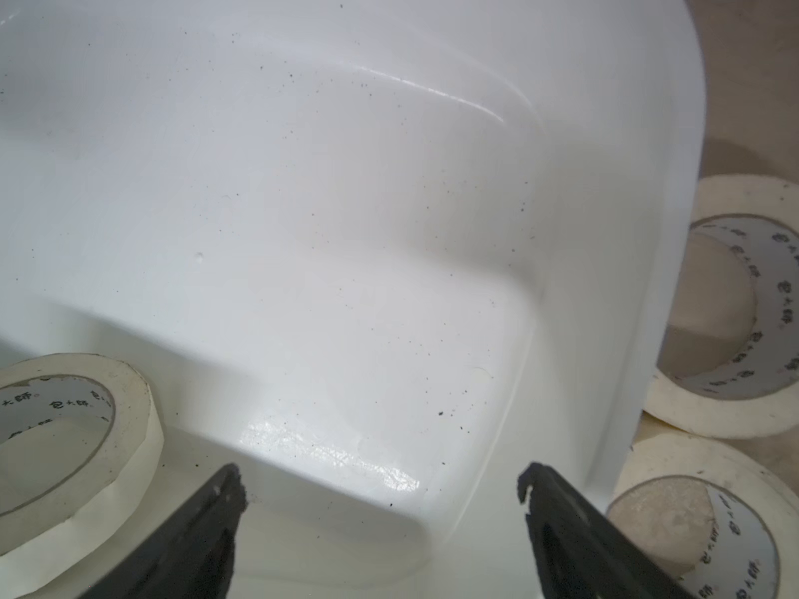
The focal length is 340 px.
What's the fingertip-to-target distance if the target is the cream masking-tape roll at (759, 558)? Tell me briefly.
It measures 20.4 cm.

